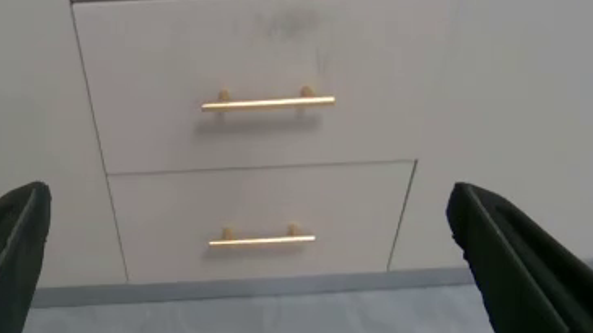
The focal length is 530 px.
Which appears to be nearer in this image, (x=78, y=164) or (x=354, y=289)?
(x=78, y=164)

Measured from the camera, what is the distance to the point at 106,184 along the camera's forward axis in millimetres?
674

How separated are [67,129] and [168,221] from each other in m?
0.198

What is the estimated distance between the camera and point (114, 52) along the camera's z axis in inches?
22.24

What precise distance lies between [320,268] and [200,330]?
0.215 m

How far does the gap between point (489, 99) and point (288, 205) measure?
286 mm

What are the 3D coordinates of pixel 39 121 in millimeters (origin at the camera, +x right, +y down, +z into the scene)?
(-304, -55, 596)

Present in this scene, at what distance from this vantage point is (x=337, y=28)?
60.1 centimetres

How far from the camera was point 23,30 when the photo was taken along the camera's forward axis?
52.8 centimetres

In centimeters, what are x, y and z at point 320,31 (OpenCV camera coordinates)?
(2.3, -14.5, 59.8)

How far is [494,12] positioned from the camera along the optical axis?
626 mm

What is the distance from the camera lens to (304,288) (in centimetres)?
88.0

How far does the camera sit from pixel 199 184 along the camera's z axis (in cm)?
70.2

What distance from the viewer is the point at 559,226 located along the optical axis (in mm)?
886

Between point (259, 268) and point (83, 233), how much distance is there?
0.280 metres

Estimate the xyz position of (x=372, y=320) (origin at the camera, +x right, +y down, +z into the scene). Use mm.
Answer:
(117, 243, 842)

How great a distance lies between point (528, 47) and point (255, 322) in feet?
1.713

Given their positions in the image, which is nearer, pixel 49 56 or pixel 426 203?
pixel 49 56

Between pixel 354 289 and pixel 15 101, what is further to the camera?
pixel 354 289

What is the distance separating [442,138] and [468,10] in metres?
0.172

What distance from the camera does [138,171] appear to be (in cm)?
66.9
